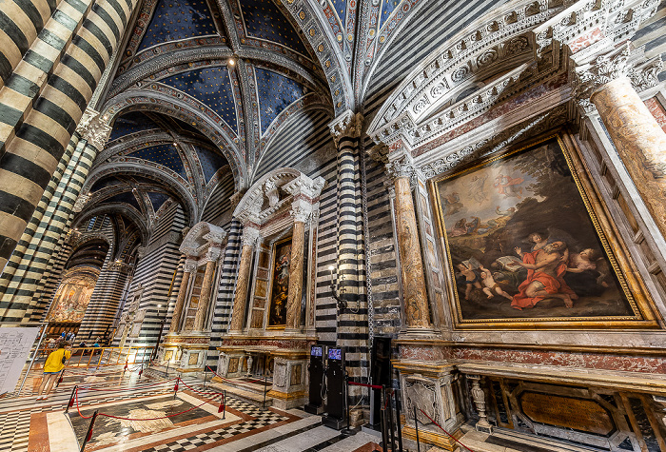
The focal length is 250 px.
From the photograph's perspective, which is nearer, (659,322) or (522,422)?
(659,322)

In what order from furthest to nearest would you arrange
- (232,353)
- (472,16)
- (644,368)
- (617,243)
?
(232,353), (472,16), (617,243), (644,368)

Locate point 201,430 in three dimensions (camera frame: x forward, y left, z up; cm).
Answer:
(390, 204, -316)

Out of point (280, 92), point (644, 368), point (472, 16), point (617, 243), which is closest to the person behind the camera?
point (644, 368)

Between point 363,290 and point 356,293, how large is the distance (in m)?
0.18

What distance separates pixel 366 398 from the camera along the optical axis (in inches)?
183

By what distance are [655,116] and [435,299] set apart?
365cm

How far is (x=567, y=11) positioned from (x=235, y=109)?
34.1 ft

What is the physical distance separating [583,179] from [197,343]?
11420 millimetres

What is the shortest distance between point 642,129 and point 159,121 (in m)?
15.6

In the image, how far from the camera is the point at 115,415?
14.7 feet

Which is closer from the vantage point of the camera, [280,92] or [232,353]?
[232,353]

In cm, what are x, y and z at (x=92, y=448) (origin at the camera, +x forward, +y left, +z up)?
(321, 306, -283)

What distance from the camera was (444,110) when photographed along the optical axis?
494cm

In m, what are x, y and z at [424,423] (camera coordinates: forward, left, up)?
(3.46, -1.26, -2.72)

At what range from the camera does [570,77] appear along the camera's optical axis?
12.0 feet

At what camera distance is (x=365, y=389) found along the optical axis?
4691 mm

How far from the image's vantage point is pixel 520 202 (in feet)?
13.5

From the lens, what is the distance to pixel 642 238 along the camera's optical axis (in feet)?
9.62

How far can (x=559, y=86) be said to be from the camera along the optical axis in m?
3.92

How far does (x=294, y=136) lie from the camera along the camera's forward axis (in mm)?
9789

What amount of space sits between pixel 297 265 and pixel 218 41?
8.80m
